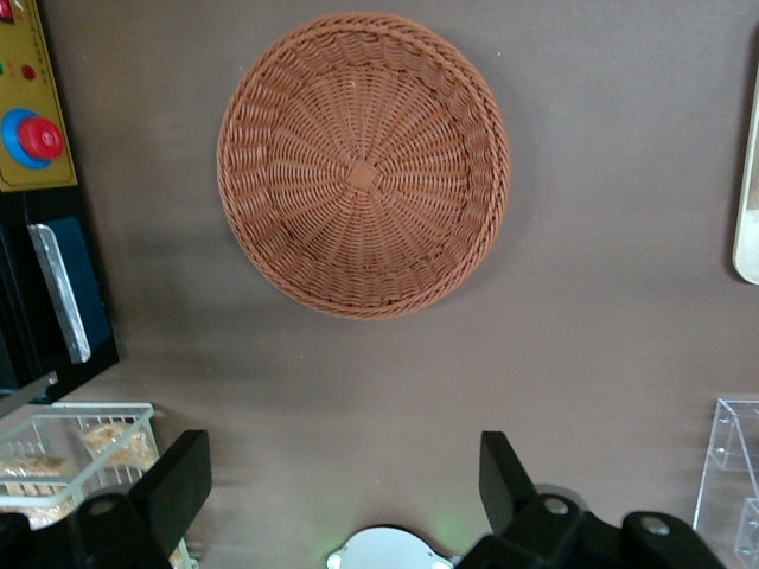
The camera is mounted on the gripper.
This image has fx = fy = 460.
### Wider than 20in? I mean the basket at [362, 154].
no

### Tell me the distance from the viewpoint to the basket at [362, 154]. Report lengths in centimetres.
48.1cm

